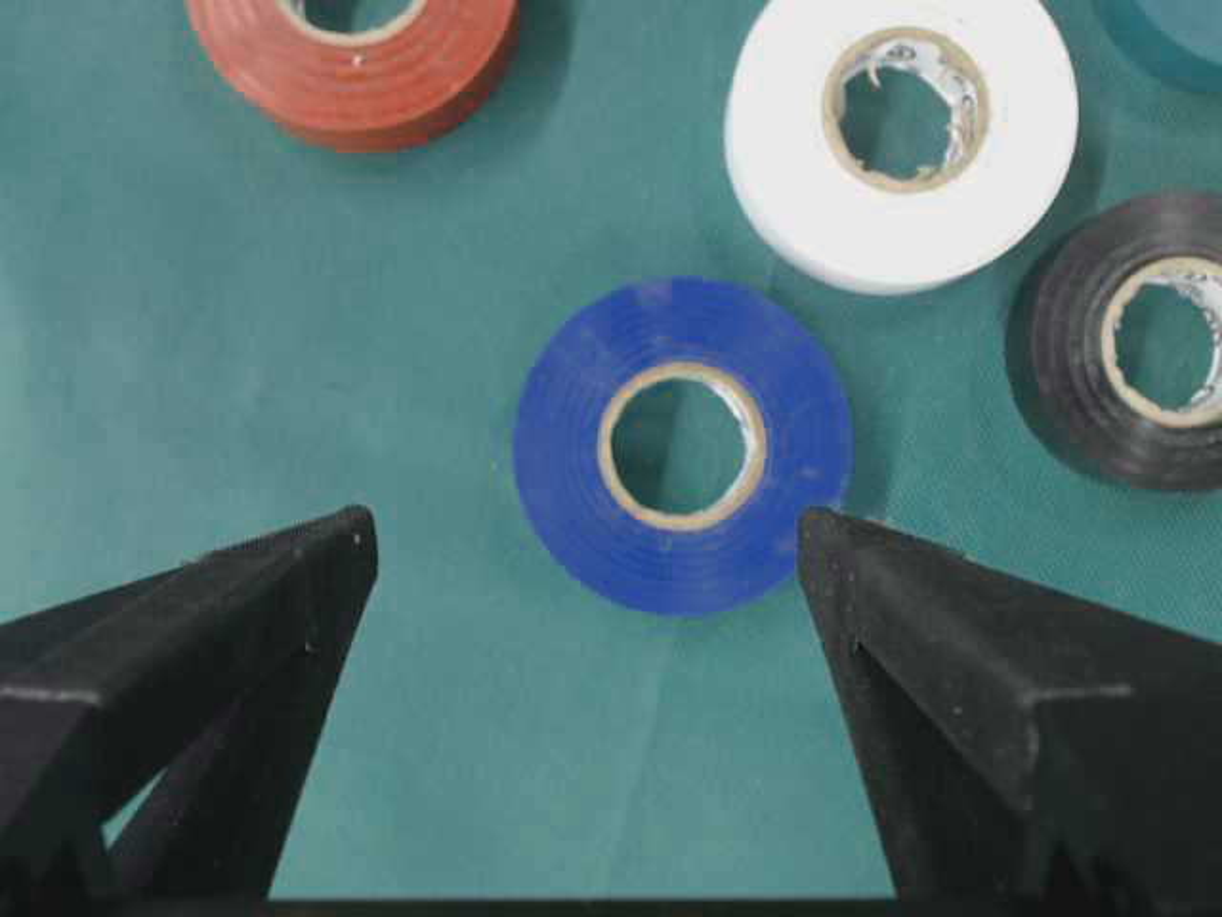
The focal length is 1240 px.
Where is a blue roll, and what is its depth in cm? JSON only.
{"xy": [718, 335], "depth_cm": 26.7}
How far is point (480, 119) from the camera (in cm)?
28.2
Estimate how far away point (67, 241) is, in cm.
28.5
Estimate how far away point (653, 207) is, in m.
0.28
